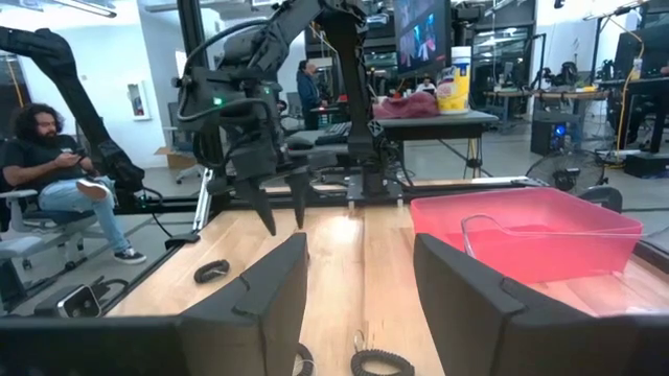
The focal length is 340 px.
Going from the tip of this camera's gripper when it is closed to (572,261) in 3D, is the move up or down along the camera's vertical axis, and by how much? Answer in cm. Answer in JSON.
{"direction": "down", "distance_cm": 7.3}

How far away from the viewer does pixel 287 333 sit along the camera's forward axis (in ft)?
0.253

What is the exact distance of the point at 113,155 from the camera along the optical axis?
0.775 metres

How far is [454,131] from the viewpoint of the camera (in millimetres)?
1043

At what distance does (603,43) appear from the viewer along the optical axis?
4117 mm

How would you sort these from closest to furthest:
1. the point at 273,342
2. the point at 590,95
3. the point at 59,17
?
the point at 273,342 < the point at 590,95 < the point at 59,17

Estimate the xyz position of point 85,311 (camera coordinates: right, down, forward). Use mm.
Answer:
(-290, 144, 393)

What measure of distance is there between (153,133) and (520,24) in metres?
5.401

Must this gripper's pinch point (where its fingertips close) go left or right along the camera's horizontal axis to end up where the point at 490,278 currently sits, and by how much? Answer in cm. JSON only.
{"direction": "right", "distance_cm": 2.4}

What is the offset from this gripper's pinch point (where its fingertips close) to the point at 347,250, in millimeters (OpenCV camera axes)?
(15, 82, 451)

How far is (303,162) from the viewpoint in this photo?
45.4 centimetres

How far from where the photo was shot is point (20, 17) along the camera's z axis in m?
4.010

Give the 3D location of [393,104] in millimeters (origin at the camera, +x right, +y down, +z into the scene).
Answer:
(205, -283, 1133)

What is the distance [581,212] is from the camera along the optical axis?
0.517m

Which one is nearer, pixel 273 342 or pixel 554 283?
pixel 273 342

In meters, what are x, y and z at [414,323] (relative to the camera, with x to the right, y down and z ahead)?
(0.092, 0.150, 0.378)

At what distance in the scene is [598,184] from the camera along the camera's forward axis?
257.0 centimetres

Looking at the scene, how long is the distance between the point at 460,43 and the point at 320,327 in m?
1.046

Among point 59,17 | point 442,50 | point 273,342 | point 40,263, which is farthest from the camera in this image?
point 59,17

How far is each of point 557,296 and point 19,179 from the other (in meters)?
2.805

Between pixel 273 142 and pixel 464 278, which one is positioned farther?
pixel 273 142

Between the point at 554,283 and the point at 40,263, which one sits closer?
the point at 554,283

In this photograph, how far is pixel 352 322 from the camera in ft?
1.268

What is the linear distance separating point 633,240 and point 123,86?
537.1 cm

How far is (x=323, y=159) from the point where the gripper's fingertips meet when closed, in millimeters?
343

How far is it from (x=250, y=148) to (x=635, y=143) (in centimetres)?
472.3

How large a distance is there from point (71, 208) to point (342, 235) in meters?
2.254
